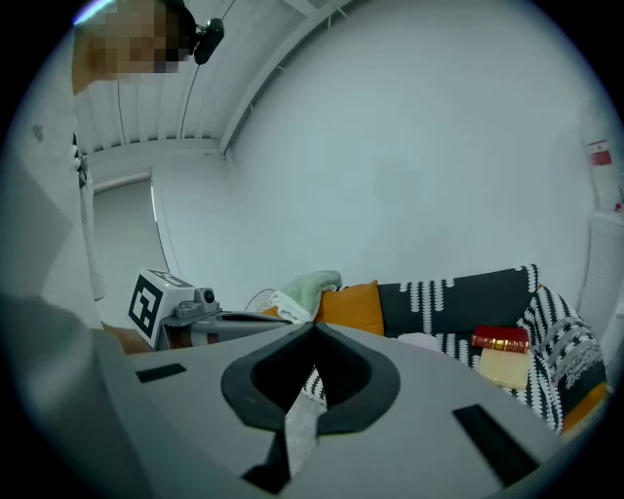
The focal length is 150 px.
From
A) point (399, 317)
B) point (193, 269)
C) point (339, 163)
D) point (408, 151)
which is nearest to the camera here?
point (408, 151)

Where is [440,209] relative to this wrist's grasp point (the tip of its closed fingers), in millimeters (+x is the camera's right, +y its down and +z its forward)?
(661, -264, 495)

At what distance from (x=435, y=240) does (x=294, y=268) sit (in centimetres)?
115.6

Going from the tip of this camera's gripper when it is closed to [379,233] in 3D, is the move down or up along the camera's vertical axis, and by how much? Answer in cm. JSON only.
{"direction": "up", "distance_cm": 15.5}

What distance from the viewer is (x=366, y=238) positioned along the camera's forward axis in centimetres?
91.5

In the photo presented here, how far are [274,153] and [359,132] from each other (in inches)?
33.23

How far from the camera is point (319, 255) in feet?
3.937

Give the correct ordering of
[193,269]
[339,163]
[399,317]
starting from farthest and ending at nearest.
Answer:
[193,269] → [339,163] → [399,317]

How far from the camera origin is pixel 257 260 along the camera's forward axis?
5.848ft

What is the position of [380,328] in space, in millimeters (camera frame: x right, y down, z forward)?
(425, 492, 807)

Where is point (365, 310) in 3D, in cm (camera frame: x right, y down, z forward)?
(31.8, 36.6, 82.8)

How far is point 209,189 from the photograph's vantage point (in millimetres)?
1578

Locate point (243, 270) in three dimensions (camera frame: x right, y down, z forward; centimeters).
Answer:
(-85.5, 25.2, 171.2)

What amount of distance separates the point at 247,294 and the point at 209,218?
1.038 m

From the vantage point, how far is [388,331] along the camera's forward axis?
2.747 ft

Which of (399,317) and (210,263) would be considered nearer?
(399,317)

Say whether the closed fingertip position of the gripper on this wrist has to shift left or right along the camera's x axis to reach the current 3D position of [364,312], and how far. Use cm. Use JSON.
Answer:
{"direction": "right", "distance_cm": 32.1}

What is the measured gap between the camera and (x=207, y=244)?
1.495 m

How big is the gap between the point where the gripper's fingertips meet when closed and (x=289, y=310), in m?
0.885

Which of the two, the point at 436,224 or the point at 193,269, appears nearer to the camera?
the point at 436,224

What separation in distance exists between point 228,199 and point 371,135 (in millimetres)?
1785

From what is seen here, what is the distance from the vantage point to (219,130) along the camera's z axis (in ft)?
4.885

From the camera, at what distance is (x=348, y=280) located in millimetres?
1087

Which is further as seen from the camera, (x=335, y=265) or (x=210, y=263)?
(x=210, y=263)

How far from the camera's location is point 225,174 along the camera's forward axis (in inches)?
68.50

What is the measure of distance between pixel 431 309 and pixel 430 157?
31.99 inches

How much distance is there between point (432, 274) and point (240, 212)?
2107 millimetres
